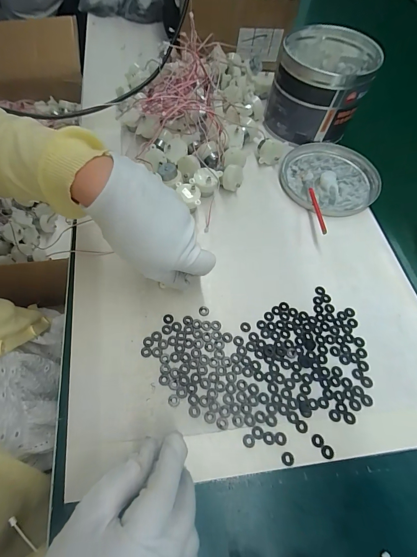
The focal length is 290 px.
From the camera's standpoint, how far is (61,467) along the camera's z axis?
23.1 centimetres

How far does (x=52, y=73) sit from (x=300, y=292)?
651 millimetres

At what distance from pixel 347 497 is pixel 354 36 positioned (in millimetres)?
544

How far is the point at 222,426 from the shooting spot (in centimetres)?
26.3

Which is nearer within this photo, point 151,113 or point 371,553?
point 371,553

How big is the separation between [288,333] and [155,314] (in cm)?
14.1

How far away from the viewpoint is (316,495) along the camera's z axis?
247mm

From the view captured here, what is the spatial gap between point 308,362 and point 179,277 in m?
0.154

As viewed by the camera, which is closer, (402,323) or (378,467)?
(378,467)

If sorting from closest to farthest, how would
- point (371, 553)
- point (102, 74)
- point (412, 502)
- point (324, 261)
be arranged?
point (371, 553) < point (412, 502) < point (324, 261) < point (102, 74)

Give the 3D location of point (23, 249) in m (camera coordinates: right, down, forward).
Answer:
(-0.313, -0.047, 0.467)

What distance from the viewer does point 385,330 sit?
32.6cm

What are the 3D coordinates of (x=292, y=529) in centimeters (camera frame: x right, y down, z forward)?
(6.4, 19.8, 23.3)

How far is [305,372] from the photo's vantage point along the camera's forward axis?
0.296 meters

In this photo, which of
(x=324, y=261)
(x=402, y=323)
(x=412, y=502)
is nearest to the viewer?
(x=412, y=502)

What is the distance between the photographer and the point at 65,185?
21.1cm

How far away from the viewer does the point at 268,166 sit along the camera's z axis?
43.8 cm

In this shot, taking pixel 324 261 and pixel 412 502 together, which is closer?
pixel 412 502

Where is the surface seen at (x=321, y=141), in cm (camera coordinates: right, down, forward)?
(16.1, -19.7, 45.7)

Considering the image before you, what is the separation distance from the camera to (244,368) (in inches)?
11.47

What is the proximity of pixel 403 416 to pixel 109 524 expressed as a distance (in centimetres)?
26.5

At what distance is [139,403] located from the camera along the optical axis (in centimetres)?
26.2

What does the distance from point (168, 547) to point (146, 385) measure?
4.68 inches
